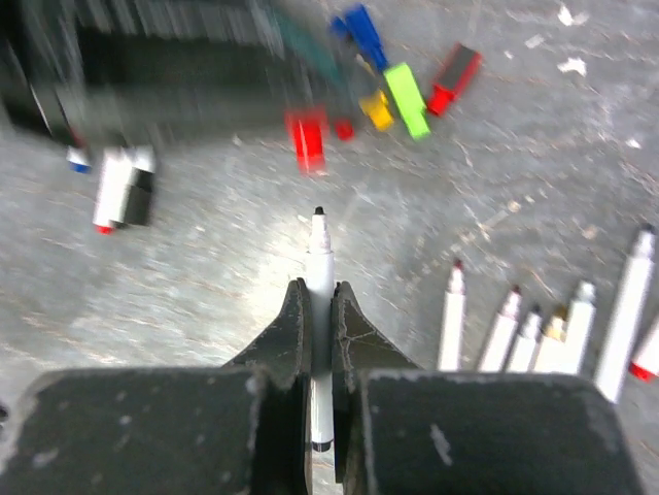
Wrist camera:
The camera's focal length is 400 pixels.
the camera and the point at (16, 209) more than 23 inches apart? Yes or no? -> No.
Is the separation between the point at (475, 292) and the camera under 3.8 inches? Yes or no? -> No.
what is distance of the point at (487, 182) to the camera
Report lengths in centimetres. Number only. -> 20.2
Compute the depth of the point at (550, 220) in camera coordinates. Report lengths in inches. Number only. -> 7.7
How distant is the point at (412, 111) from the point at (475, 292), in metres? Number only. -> 0.096
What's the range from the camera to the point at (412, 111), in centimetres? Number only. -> 19.9
